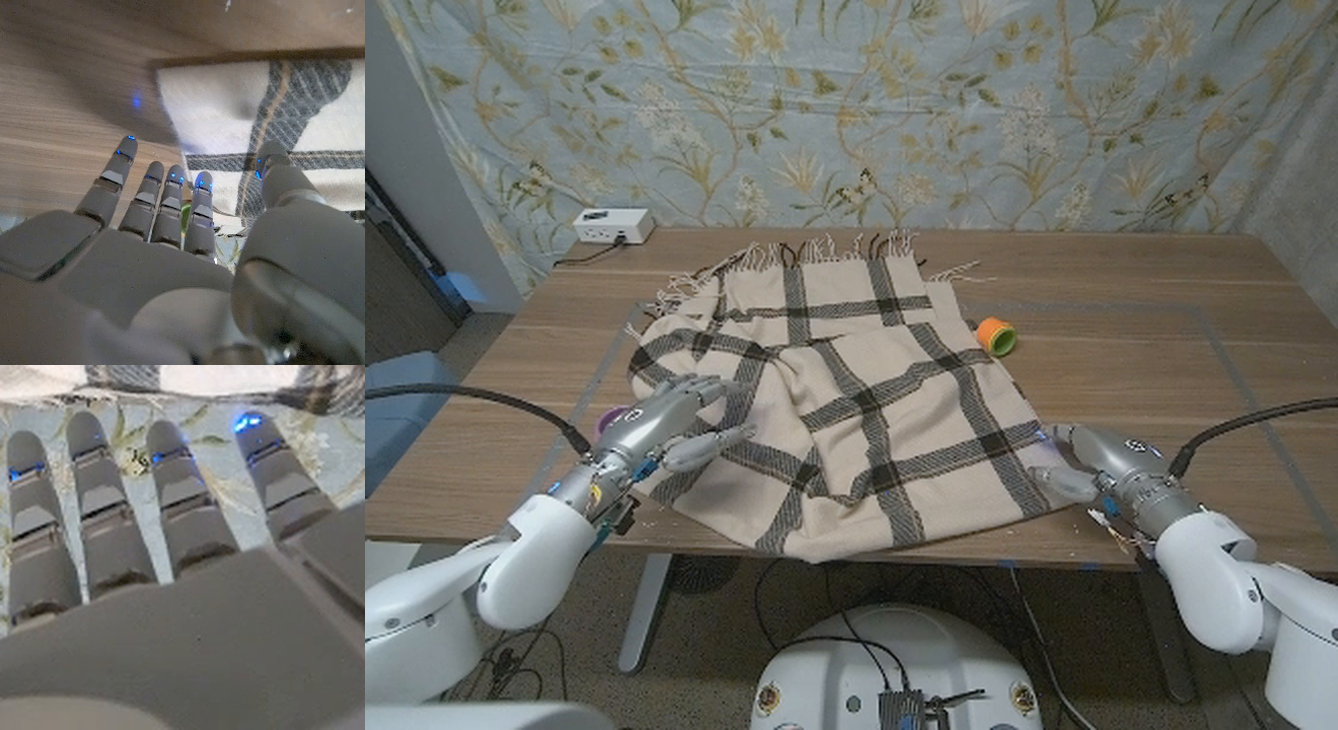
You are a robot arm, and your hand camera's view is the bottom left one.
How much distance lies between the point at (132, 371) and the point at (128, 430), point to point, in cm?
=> About 49.3 centimeters
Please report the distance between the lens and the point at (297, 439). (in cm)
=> About 70.2 centimeters
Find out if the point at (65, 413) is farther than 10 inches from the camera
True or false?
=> True
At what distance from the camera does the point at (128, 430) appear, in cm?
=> About 73.2 centimeters
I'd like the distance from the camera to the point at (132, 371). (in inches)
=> About 9.7 inches
